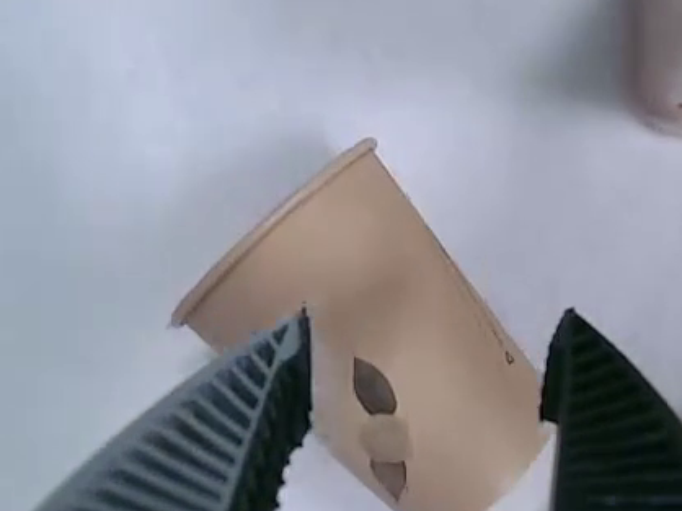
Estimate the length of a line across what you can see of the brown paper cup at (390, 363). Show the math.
Actual span ≈ 8.6 cm
Opposite edges: (264, 222), (504, 491)
Apparent span = √((504 − 264)² + (491 − 222)²) = 361 px
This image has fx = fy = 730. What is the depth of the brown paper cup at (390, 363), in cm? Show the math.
Distance = focal length × actual span ÷ apparent span = 730 × 8.6 ÷ 361 = 17.4 cm
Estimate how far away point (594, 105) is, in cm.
22.2
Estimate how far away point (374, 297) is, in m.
0.174
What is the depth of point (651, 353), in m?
0.217
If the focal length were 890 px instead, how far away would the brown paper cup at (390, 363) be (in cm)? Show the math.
Distance = focal length × actual span ÷ apparent span = 890 × 8.6 ÷ 361 = 21.2 cm
